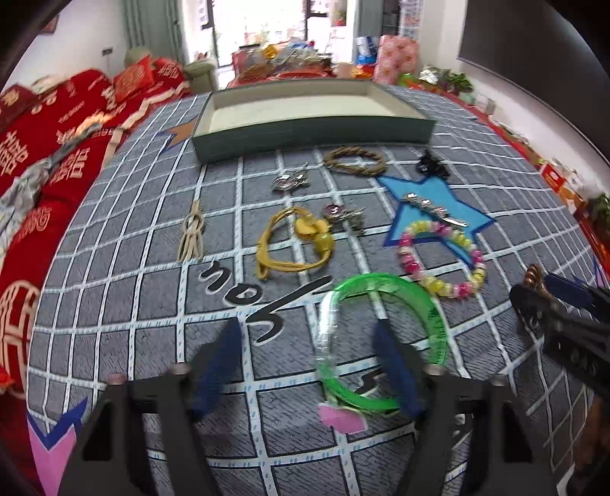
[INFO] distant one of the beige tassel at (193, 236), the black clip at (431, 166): The black clip.
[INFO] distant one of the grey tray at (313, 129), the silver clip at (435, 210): The grey tray.
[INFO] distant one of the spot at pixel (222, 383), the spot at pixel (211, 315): The spot at pixel (211, 315).
